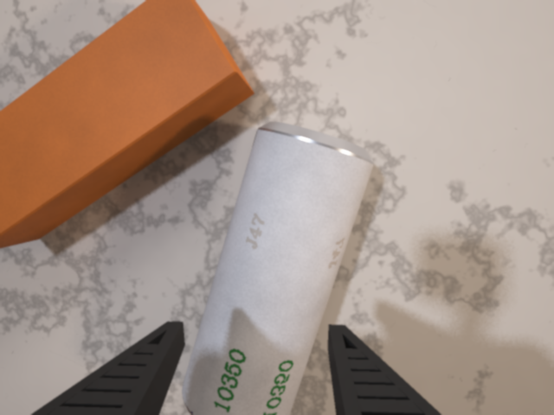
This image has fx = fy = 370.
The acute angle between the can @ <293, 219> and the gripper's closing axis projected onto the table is 73°.
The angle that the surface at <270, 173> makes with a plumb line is 62°.
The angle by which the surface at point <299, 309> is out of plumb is 57°.
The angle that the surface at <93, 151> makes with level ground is 0°.
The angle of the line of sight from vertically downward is 8°.
